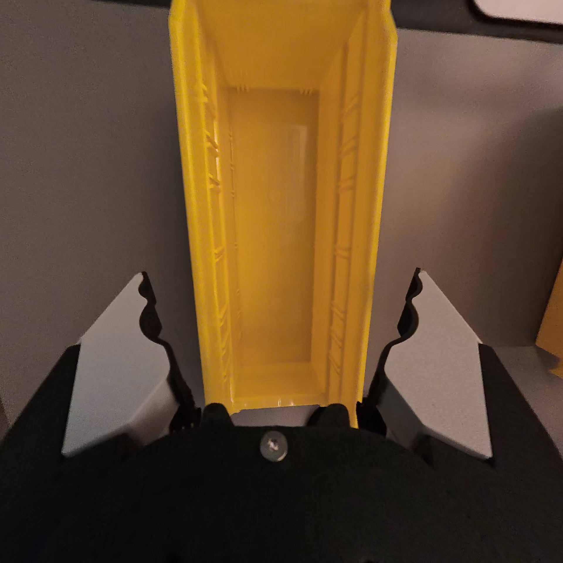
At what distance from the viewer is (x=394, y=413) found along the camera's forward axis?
6.4 cm

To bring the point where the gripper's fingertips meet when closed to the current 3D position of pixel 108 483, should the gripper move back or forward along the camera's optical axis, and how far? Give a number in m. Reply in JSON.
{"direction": "back", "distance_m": 0.108}

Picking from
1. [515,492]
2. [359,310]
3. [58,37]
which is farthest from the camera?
[58,37]

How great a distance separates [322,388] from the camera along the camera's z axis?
0.215 metres

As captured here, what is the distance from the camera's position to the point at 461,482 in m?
0.048

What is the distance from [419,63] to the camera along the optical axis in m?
0.206

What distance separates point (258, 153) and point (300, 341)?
19.2cm

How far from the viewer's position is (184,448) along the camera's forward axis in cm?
5.0

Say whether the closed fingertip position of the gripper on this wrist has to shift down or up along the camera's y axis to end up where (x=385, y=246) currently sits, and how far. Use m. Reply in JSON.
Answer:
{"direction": "up", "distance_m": 0.021}

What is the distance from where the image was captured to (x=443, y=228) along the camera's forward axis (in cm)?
24.4

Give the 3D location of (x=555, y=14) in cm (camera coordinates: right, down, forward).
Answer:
(23.4, -22.9, 20.2)

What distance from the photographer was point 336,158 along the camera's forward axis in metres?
0.175

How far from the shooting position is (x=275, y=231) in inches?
9.07

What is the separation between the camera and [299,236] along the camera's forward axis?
233mm

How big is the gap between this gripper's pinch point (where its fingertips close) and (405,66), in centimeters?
21.0

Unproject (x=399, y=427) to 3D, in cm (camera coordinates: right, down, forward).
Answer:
(3.2, 3.9, 6.3)

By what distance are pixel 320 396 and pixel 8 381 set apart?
1.043 ft

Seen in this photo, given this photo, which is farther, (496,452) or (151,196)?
(151,196)

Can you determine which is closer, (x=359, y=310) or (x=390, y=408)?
(x=390, y=408)

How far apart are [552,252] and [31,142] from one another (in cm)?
51.6

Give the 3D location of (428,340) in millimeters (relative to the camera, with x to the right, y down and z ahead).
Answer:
(49, 20, 79)

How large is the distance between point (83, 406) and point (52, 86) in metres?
0.261

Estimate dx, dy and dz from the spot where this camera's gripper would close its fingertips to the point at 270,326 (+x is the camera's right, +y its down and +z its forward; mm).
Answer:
(-11, 63, 101)

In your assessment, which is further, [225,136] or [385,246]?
[385,246]

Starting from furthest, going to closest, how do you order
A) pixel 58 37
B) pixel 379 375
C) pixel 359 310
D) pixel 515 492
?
pixel 58 37 > pixel 359 310 > pixel 379 375 > pixel 515 492

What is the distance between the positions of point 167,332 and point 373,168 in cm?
23.6

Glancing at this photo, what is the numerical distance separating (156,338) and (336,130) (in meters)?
0.178
